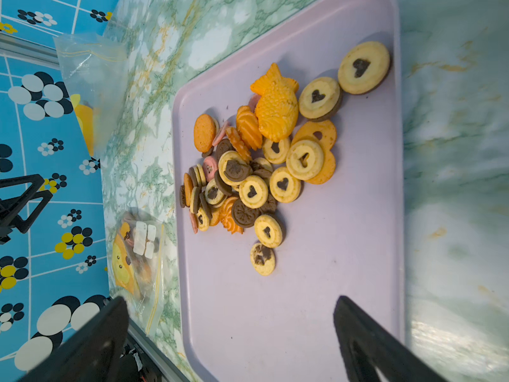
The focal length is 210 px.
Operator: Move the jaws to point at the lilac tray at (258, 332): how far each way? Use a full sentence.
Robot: To aim the arm at the lilac tray at (258, 332), jog it 3.5 cm right and 14.2 cm down.
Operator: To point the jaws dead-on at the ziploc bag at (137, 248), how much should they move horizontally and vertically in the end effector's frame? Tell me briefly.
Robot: Go 16.7 cm left and 18.9 cm down.
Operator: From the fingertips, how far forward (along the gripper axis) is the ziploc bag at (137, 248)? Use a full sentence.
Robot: Moving straight along its axis, the tool tip reaches the level of the ziploc bag at (137, 248) after 24.7 cm.
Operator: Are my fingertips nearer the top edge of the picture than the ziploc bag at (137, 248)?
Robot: No.
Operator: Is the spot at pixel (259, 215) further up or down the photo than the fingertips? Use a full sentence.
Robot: The spot at pixel (259, 215) is further up in the photo.
